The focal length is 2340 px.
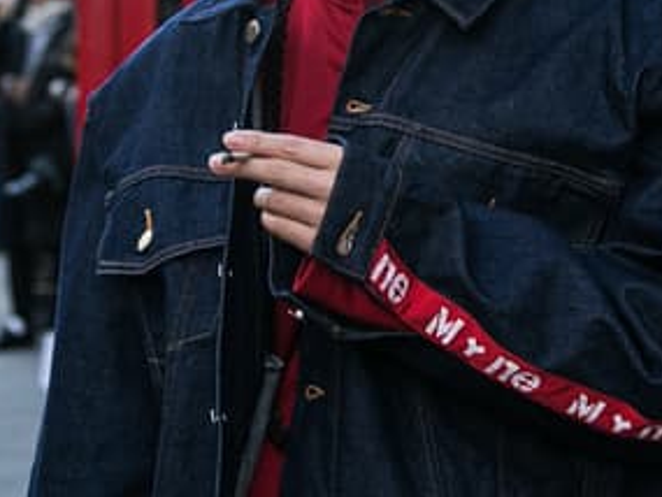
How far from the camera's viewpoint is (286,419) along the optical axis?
2.11 meters

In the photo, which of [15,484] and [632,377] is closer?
[632,377]

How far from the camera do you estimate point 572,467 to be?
2060 millimetres

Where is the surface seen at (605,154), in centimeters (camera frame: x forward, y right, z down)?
(204, 24, -8)

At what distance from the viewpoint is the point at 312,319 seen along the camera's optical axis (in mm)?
2001

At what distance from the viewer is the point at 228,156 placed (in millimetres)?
1950

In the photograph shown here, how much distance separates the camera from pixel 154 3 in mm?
7141

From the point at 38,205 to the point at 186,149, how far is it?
8509 millimetres

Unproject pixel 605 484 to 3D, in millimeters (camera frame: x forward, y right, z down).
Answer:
(2074, 242, 208)

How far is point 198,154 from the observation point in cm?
215

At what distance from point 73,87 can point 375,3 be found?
8452 mm

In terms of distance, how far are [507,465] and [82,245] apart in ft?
1.60

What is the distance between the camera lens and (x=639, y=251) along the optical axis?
2.02m

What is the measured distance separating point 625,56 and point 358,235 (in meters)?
0.32

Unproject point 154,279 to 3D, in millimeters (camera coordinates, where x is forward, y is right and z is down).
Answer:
(2173, -163, 29)

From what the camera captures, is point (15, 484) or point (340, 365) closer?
point (340, 365)

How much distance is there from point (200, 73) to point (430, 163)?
28 centimetres

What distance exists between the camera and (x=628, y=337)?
6.44ft

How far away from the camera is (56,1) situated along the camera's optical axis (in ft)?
35.6

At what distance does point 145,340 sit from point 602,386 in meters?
0.48

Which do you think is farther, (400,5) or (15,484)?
(15,484)
